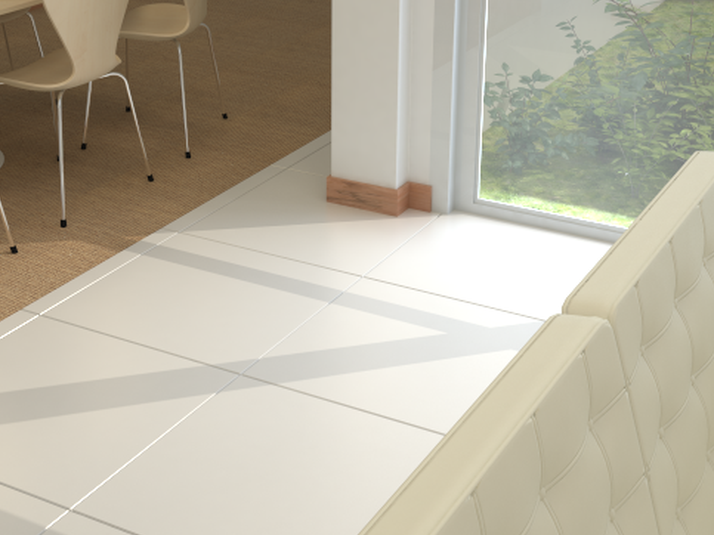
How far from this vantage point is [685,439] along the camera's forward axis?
6.83 ft

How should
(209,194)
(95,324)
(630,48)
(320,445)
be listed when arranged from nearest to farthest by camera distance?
1. (320,445)
2. (95,324)
3. (630,48)
4. (209,194)

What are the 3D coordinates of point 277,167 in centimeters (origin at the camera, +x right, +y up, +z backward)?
(-30, 38, -497)

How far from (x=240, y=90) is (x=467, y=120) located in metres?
1.72

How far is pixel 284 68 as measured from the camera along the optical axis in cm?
621

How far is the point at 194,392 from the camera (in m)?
3.46

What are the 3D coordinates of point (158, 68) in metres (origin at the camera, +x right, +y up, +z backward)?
(-0.95, 0.95, -6.19)

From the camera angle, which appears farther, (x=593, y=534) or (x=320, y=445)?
(x=320, y=445)

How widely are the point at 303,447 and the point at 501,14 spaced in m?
1.74

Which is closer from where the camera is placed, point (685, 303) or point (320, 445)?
point (685, 303)

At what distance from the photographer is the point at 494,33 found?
4298 mm

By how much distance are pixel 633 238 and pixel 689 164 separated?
1.27 feet

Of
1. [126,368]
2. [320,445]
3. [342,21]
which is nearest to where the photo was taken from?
[320,445]

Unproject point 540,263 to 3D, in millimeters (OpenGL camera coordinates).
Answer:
(584, 15, -4214)

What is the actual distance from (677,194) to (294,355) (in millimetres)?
1592

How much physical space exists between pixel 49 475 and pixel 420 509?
73.3 inches

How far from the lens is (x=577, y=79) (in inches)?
166

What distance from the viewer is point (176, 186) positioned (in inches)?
189

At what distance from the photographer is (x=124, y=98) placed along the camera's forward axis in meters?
5.76

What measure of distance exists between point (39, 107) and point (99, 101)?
27 cm

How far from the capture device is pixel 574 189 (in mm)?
4374

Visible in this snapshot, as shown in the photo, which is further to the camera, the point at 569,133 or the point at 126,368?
the point at 569,133

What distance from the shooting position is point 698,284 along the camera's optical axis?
2.21 metres
